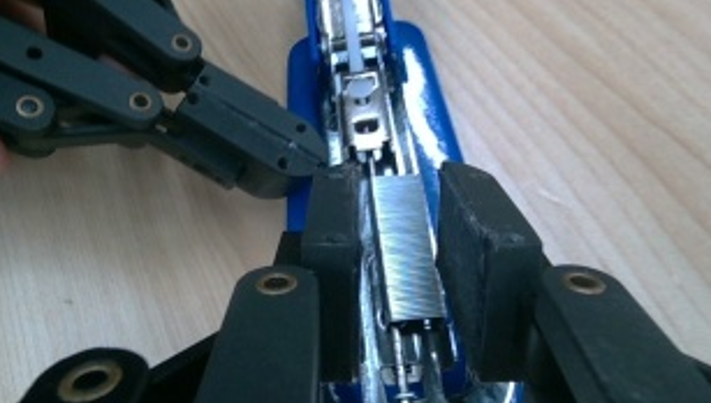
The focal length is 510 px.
Seen from the camera, the surface at [647, 133] lies at a depth of 0.157 m.
From the lens, the surface at [158, 286] is about 0.157 m away.
The surface at [408, 376] lies at roughly 0.114 m from the camera.
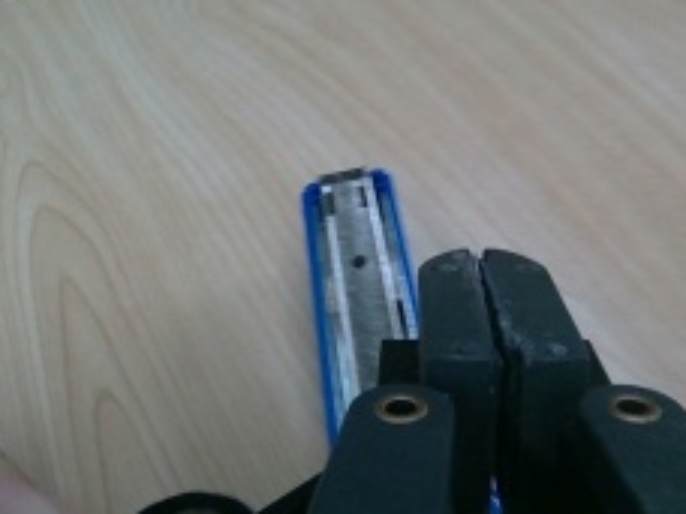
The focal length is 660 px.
Seen from the camera, the surface at [350, 76] lies at a depth of 0.268 m.
From the lens, the surface at [224, 425] is about 0.184 m away.
The surface at [500, 431] lies at roughly 0.077 m from the camera.
